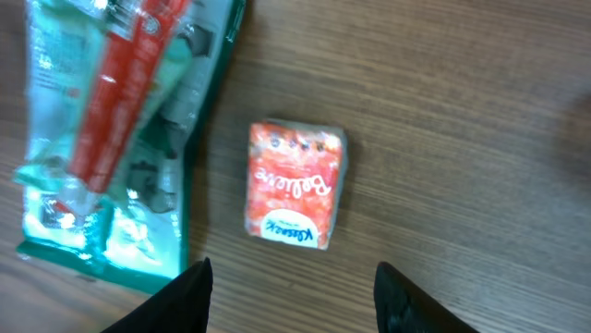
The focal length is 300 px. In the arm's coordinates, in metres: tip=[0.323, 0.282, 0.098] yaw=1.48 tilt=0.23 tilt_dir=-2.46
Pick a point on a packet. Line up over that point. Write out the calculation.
Packet: pixel (298, 151)
Where the gripper would land: (316, 190)
Gap right in the picture ≈ -0.010 m
Gap up in the picture ≈ 0.022 m
Picture right, in the arm's axes = (cos(yaw), sin(yaw)) = (cos(1.48), sin(1.48)) = (0.091, 0.996)
Picture up, in the arm's axes = (-sin(yaw), cos(yaw)) = (-0.996, 0.091)
Move = gap right * picture right + gap up * picture up = -0.010 * (0.091, 0.996) + 0.022 * (-0.996, 0.091) = (-0.023, -0.008) m
Goal = tip + move = (0.323, 0.282) + (-0.023, -0.008) = (0.300, 0.274) m
Distance to move = sqrt((-0.023)^2 + (-0.008)^2) = 0.024 m
Lined up already (within 0.02 m)? 0.024 >= 0.02, so no
